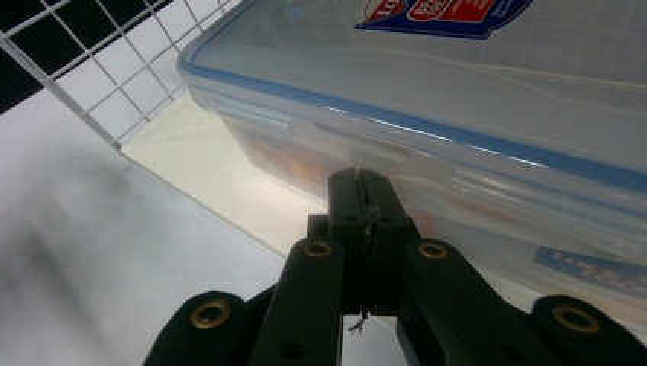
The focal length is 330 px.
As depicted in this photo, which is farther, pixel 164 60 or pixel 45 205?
pixel 164 60

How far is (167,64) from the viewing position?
0.317 meters

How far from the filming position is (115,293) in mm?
173

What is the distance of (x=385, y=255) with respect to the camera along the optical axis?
0.251 ft

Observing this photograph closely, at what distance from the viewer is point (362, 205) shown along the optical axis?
0.270 feet

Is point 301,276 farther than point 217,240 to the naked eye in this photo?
No

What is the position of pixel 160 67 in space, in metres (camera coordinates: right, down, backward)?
(-0.154, -0.109, -0.314)

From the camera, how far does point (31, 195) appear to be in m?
0.244

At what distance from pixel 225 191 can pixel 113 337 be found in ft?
0.286

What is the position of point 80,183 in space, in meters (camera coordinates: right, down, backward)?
(-0.176, 0.001, -0.239)

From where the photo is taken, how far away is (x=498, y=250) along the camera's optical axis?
9.3 centimetres

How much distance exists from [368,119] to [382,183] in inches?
0.75

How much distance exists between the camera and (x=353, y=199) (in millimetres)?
84

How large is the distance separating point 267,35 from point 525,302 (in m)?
0.125

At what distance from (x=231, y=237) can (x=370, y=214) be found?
4.63 inches

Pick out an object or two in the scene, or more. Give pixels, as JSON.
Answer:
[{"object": "blue-edged lid", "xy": [426, 84]}]

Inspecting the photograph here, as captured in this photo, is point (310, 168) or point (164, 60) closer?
point (310, 168)

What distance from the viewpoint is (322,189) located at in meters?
0.152
